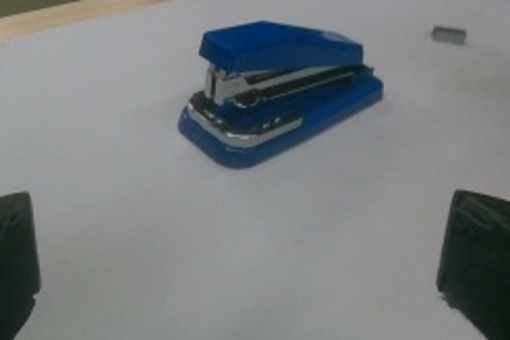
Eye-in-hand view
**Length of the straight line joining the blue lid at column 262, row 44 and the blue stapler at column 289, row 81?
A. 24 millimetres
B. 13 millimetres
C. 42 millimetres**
C.

